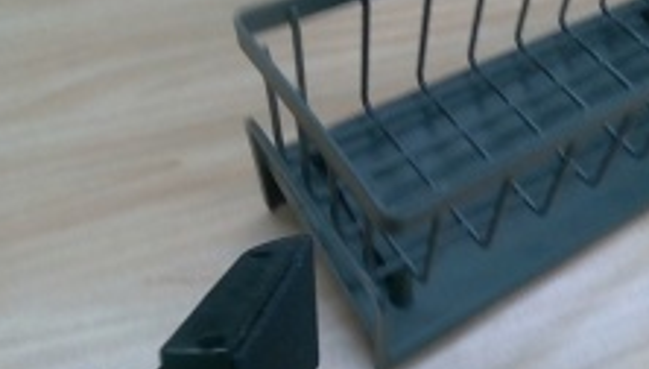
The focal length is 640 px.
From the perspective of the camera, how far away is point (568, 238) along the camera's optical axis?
0.849 feet

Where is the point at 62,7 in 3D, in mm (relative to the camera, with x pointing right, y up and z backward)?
(-135, 92, -373)

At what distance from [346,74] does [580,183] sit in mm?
134

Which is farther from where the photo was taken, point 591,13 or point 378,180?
point 591,13

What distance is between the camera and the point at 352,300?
235 mm

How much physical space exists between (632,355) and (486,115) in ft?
0.396

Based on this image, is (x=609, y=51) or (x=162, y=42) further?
(x=162, y=42)

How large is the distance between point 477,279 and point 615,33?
0.161 metres

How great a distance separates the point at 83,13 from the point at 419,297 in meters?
0.244

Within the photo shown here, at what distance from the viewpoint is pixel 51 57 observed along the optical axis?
0.349 metres

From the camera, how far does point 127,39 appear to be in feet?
1.171

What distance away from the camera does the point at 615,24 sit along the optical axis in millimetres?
313

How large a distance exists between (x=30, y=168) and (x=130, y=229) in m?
0.057

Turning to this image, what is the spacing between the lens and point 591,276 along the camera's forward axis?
26.1 centimetres

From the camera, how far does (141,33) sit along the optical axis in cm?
36.0

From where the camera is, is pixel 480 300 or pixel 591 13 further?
pixel 591 13

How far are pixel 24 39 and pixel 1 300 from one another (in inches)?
5.91

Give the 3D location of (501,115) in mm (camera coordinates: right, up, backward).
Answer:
(80, 31, -281)

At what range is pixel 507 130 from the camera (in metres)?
0.276

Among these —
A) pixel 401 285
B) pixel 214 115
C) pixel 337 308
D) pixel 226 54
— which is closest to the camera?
pixel 401 285

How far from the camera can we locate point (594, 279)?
0.854 feet

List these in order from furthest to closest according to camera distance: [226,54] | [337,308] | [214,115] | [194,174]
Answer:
[226,54]
[214,115]
[194,174]
[337,308]

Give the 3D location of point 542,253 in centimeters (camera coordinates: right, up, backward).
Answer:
(9.1, -2.8, -25.4)
